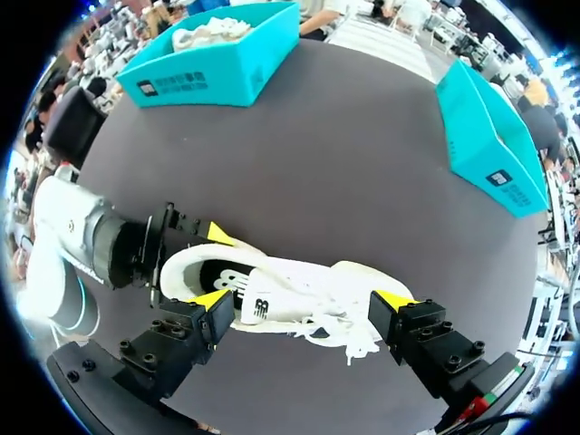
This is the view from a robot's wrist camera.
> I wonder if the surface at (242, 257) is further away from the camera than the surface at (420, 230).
No.
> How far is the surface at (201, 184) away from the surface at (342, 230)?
roughly 22.4 cm
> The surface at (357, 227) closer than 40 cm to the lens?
Yes.
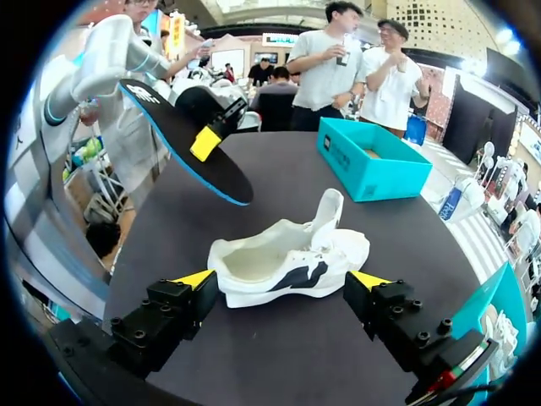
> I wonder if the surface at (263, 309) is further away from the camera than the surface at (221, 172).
Yes.
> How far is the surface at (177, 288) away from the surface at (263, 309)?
roughly 23.5 cm
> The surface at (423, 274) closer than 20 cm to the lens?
No.
